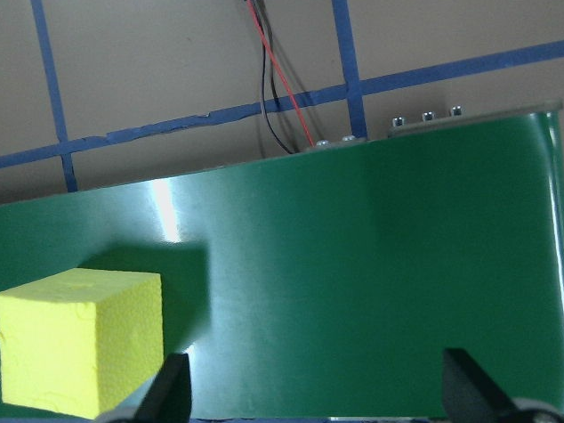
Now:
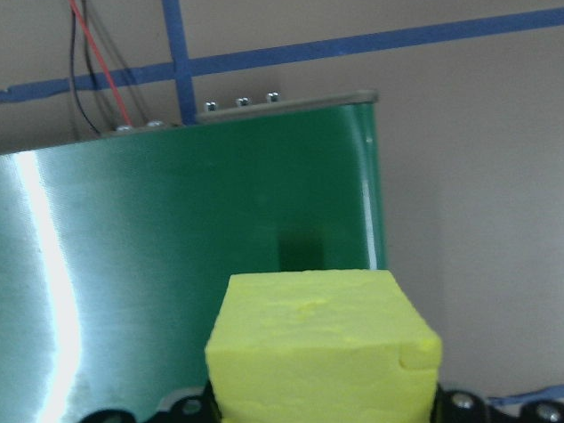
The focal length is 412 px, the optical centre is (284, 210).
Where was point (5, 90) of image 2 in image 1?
[207, 115]
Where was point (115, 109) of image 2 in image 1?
[295, 128]
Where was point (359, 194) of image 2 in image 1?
[543, 199]
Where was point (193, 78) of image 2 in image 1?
[363, 97]
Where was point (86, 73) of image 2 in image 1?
[272, 98]
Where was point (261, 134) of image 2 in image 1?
[447, 146]
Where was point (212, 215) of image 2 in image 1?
[399, 218]
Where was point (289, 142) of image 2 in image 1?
[474, 152]
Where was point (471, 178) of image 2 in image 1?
out of view
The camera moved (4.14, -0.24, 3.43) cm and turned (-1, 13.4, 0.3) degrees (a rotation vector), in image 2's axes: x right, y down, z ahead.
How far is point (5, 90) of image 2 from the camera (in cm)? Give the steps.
Same point in image 1: (207, 115)
Lens distortion: small
Without the rotation = (207, 115) rotated by (1, -13.4, -0.3) degrees = (100, 101)
Shift in x = 100 - 5 = 95 px
Pixels from centre = 100 - 284 = -184 px
Depth = (focal length * move right - pixels from centre * move ahead) / shift = (412 * 4.14 - (-184) * 3.43) / 95 = (1705.68 - (-631.12)) / 95 = 2336.8 / 95 = 24.6 cm
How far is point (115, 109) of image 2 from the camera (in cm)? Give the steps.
Same point in image 1: (295, 128)
Lens distortion: small
Without the rotation = (295, 128) rotated by (1, -13.4, -0.3) degrees = (197, 119)
Shift in x = 197 - 115 = 82 px
Pixels from centre = 197 - 284 = -87 px
Depth = (focal length * move right - pixels from centre * move ahead) / shift = (412 * 4.14 - (-87) * 3.43) / 82 = (1705.68 - (-298.41)) / 82 = 2004.09 / 82 = 24.4 cm
